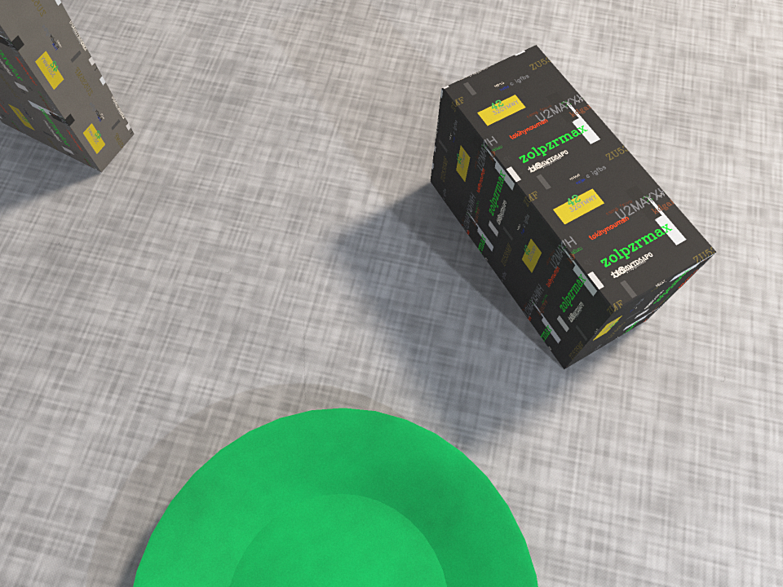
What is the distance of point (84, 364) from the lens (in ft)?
1.304

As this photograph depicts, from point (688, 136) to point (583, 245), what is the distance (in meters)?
0.207

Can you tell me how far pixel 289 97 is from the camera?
48.1 centimetres

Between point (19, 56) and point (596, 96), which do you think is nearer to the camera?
point (19, 56)

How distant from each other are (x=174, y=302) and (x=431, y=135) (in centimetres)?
21.1

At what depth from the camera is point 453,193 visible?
1.395ft

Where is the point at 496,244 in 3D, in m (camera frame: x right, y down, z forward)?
(0.064, -0.030, 0.401)

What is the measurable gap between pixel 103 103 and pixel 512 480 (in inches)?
13.63

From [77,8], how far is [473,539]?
0.486m

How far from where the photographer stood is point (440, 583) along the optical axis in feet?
1.141

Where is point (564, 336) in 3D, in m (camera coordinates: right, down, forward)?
(0.099, 0.025, 0.377)

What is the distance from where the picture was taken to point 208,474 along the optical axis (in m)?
0.352

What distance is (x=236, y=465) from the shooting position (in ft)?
1.171

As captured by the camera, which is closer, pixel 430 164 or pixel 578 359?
pixel 578 359

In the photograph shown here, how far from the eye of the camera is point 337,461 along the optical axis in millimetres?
366

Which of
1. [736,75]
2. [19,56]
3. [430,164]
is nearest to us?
[19,56]

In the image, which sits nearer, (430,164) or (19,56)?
(19,56)

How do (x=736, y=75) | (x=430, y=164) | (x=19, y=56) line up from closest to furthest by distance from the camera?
(x=19, y=56)
(x=430, y=164)
(x=736, y=75)

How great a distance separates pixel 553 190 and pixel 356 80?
0.213 m

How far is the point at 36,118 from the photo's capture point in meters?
0.424

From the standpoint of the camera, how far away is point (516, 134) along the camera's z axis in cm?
35.4

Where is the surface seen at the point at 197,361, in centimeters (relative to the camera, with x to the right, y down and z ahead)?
(-11.8, 4.1, 39.9)

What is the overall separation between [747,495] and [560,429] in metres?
0.109
